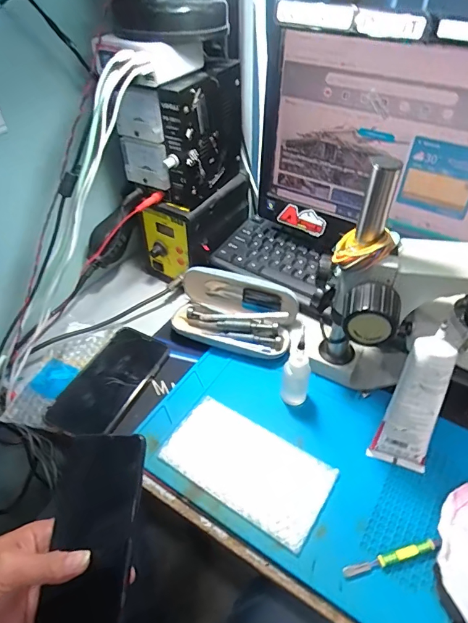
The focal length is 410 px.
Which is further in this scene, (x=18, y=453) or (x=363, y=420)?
(x=18, y=453)

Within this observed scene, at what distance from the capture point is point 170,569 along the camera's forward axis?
3.156ft

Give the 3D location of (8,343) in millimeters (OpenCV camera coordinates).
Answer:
(-263, 37, 478)

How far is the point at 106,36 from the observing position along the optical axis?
0.431m

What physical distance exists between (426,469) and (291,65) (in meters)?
0.467

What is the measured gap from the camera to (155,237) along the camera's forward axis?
58.7 cm

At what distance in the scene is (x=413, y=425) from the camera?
0.408 metres

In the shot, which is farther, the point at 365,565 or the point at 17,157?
the point at 17,157

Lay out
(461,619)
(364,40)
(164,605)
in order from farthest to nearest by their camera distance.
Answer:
(164,605)
(364,40)
(461,619)

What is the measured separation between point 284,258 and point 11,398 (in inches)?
15.64

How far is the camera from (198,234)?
22.34 inches

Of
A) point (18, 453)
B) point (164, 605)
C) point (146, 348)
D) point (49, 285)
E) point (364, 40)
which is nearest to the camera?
point (364, 40)

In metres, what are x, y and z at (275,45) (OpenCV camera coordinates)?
(0.048, -0.306, 0.472)

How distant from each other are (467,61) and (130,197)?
0.396 meters

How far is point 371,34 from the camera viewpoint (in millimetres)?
409

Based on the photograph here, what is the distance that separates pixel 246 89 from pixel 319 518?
657 millimetres

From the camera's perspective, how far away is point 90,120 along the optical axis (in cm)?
43.8

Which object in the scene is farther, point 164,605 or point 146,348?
point 164,605

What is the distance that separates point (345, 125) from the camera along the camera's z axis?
1.526ft

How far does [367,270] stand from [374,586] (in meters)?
0.281

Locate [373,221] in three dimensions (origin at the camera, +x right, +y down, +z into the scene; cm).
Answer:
(12.7, -8.2, 37.5)

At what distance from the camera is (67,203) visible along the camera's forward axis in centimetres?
44.5

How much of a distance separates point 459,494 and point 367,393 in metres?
0.136
